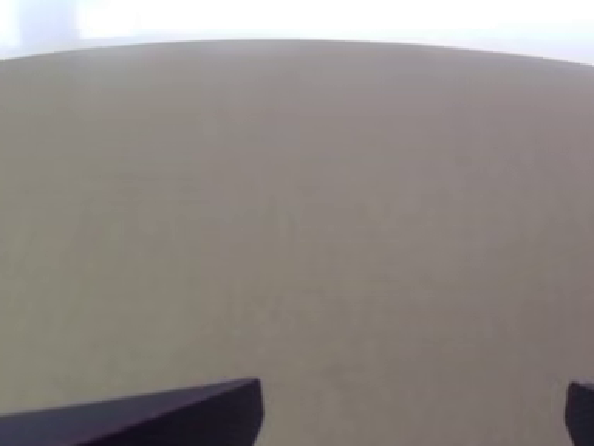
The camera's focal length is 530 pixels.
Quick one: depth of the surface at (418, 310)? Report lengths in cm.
The surface at (418, 310) sits about 38.3 centimetres away.

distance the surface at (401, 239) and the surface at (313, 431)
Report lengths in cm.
Close to 16.5 centimetres.

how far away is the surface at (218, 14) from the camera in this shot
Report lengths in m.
0.730 metres from the camera.

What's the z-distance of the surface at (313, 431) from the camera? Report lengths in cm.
It's about 32.5 centimetres away.

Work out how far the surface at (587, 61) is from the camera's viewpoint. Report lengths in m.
Maybe 0.901 metres.

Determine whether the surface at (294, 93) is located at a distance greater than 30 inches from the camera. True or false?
False.

